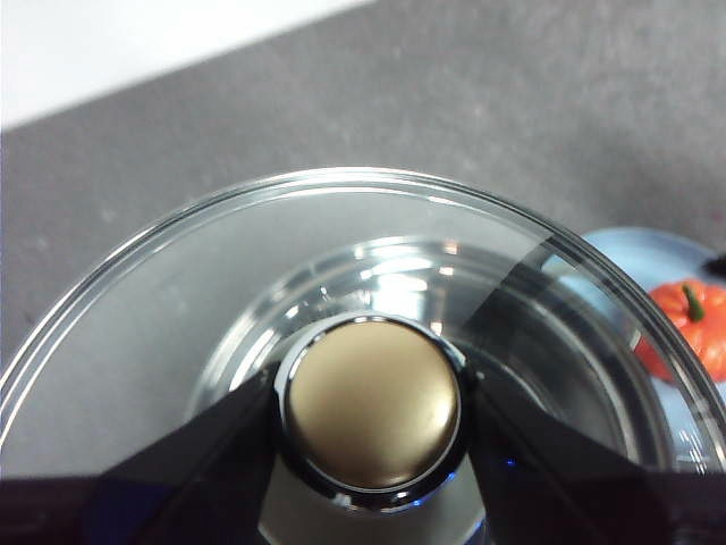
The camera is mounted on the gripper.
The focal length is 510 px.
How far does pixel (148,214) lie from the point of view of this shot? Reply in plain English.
In this image, the depth of pixel (148,214) is roughly 533 millimeters.

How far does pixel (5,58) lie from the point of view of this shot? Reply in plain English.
In this image, the depth of pixel (5,58) is roughly 529 millimeters.

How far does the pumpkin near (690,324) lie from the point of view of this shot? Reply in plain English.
In this image, the depth of the pumpkin near (690,324) is roughly 401 millimeters.

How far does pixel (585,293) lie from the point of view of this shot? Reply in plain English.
In this image, the depth of pixel (585,293) is roughly 179 millimeters.

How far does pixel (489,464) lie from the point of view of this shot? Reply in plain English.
In this image, the depth of pixel (489,464) is roughly 104 millimeters.

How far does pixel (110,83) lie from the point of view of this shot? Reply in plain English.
In this image, the depth of pixel (110,83) is roughly 605 millimeters.

